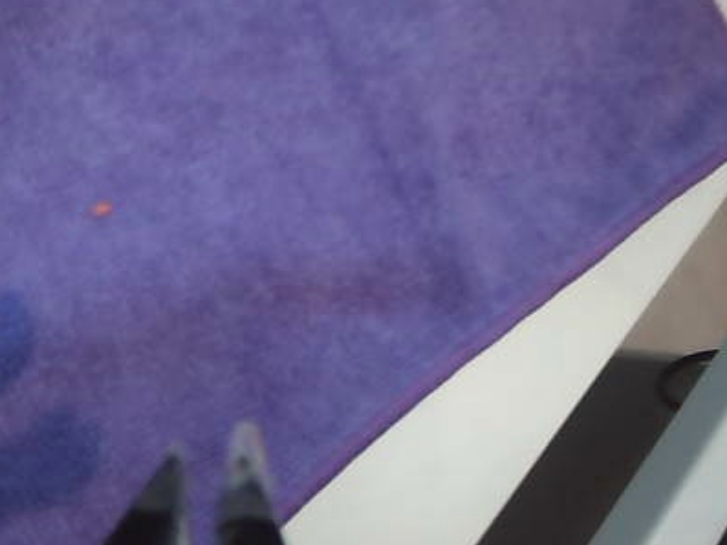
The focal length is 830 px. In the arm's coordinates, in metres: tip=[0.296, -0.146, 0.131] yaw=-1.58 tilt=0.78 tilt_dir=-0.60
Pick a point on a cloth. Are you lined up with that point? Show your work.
Cloth: at (242, 136)
Spot straight below the gripper: (29, 376)
Gap right in the picture: about 0.047 m
Gap up in the picture: about 0.055 m
Picture right, in the arm's axes = (cos(yaw), sin(yaw)) = (cos(-1.58), sin(-1.58)) = (-0.009, -1.000)
Picture up, in the arm's axes = (-sin(yaw), cos(yaw)) = (1.000, -0.009)
Move = gap right * picture right + gap up * picture up = 0.047 * (-0.009, -1.000) + 0.055 * (1.000, -0.009) = (0.055, -0.047) m
Goal = tip + move = (0.296, -0.146) + (0.055, -0.047) = (0.351, -0.193) m
Length of the move = sqrt(0.055^2 + (-0.047)^2) = 0.072 m
Lined up (within 0.02 m)? 0.072 >= 0.02, so no
